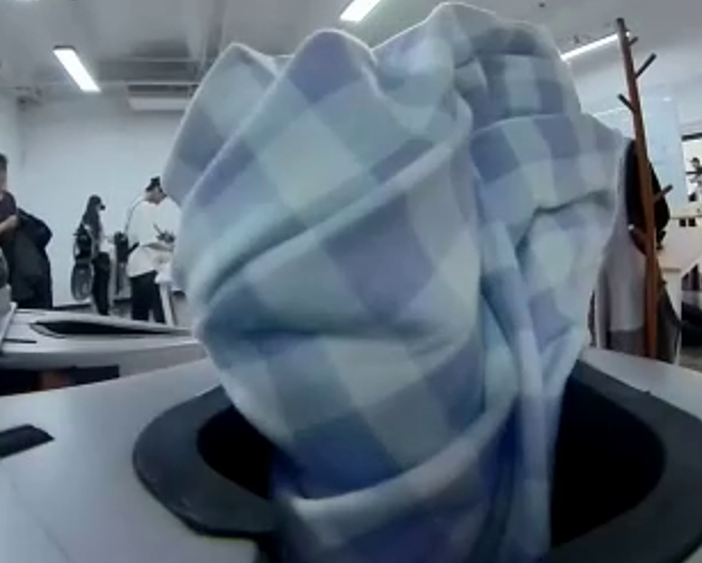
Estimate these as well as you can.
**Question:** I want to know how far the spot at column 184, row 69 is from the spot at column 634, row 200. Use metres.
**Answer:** About 5.351 m.

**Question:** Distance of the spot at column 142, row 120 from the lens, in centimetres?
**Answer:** About 462.0 cm.

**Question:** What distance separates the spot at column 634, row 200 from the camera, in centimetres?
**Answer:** About 77.4 cm.

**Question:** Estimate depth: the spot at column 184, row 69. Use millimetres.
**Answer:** About 4124 mm.

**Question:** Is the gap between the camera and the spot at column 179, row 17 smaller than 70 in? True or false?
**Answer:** False.

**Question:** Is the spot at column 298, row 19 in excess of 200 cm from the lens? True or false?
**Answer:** True.

